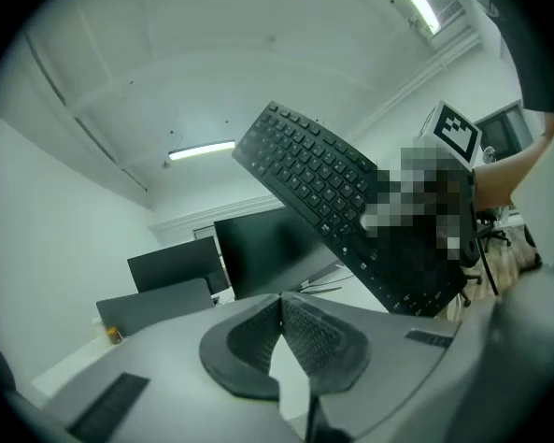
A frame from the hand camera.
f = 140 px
Prompt: Figure out whether the spot at (376, 186) or the spot at (355, 140) is nearer the camera. Tell me briefly.
Response: That would be the spot at (376, 186).

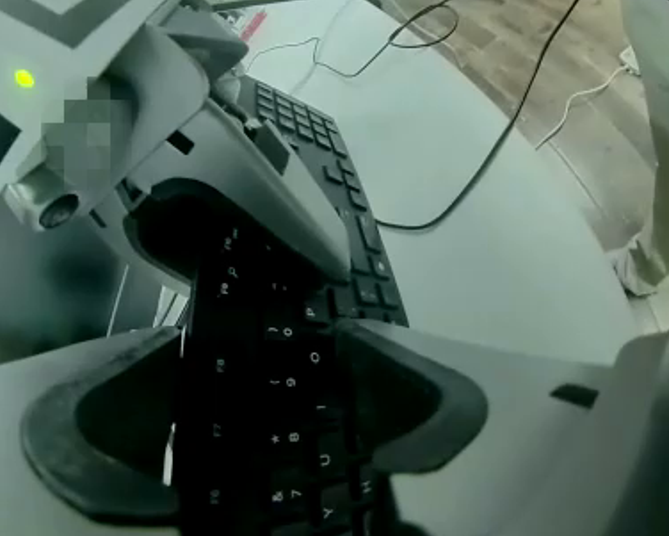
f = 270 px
Prompt: Figure out whether the spot at (346, 75) or the spot at (378, 187) is nearer the camera. Tell me briefly.
Response: That would be the spot at (378, 187).

